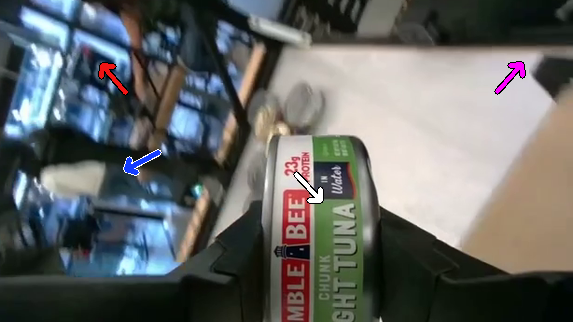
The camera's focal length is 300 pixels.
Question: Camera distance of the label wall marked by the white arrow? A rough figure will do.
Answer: Approximately 8 centimeters

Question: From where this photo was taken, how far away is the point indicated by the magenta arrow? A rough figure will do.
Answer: Approximately 32 centimeters

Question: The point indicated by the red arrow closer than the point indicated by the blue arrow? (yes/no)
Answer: No

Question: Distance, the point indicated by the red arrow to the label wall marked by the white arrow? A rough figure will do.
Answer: Approximately 345 centimeters

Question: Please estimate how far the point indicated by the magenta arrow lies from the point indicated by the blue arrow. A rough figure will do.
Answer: Approximately 72 centimeters

